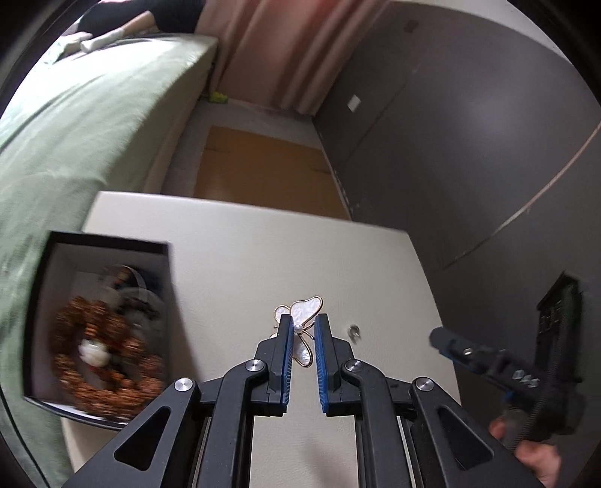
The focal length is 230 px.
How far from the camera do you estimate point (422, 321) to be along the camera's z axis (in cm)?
26.6

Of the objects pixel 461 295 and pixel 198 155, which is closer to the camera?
pixel 461 295

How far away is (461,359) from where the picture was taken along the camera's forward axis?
131mm

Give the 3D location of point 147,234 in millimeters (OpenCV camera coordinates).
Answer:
(-140, -23, 175)

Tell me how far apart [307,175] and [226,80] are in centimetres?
85.1

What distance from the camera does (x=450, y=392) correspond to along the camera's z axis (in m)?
0.224

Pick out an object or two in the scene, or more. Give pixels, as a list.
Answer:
- green-sheeted bed [75,123]

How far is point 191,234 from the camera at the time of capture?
197mm

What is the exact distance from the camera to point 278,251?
230 millimetres

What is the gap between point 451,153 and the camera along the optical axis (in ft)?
1.862

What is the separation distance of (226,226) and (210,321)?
0.095 metres

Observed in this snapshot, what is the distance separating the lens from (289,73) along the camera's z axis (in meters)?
1.061

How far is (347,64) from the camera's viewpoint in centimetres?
105.1

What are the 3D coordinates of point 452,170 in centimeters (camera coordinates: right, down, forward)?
(47.2, -28.1, 57.3)

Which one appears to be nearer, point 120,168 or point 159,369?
point 159,369

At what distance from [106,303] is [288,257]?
17.0 centimetres

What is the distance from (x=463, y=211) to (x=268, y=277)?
24.68 inches

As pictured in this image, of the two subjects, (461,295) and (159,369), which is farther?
(461,295)
